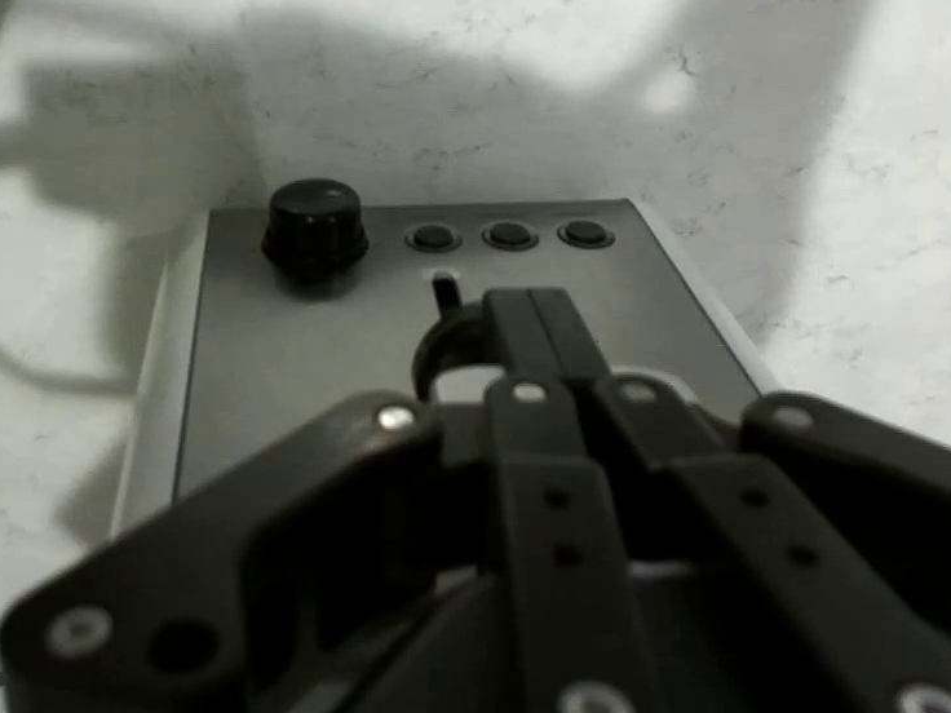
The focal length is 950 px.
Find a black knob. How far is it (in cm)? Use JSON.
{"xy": [318, 233], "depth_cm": 25.1}
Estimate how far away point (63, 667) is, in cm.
8.1
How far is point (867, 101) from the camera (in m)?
0.308
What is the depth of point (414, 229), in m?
0.270
